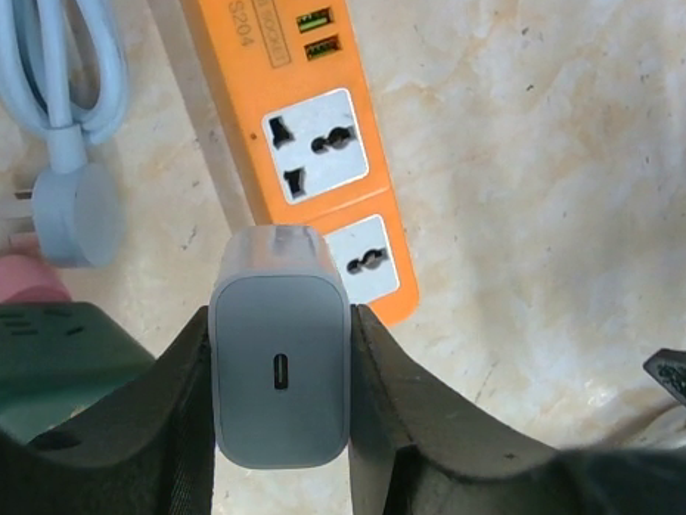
Please tell me the depth of pixel 430,149 as seen from the camera. Pixel 430,149 sits about 28.1 cm away.
Need depth of pixel 251,161 from the camera. Roughly 22.0 cm.
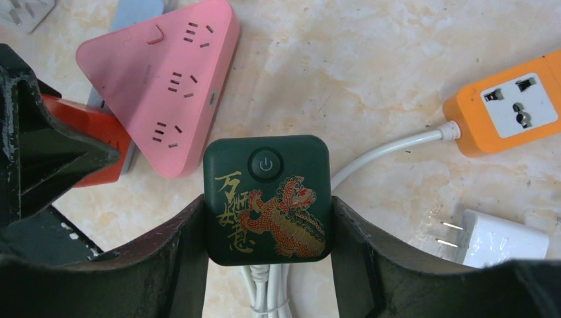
Please tell me the depth of pixel 461,146 as seen from the camera. Pixel 461,146 sits about 21.0 cm away.
Need depth of pixel 142,81 from the camera. Roughly 23.0 cm.
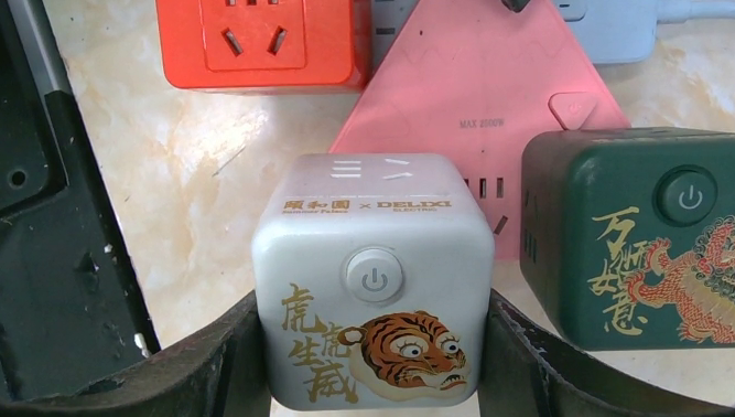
Please tell me the depth of pixel 28,73 as seen from the camera. Pixel 28,73 sits about 23.7 cm away.
Need depth of pixel 523,178 from the camera. Roughly 16.8 cm.
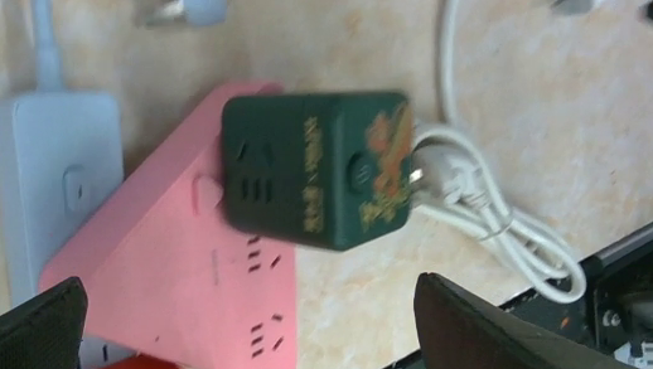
Please tell me the depth of pixel 478,125 as seen from the camera. Pixel 478,125 sits about 36.1 cm away.
Need depth of pixel 192,171 from the camera. Roughly 20.8 cm.
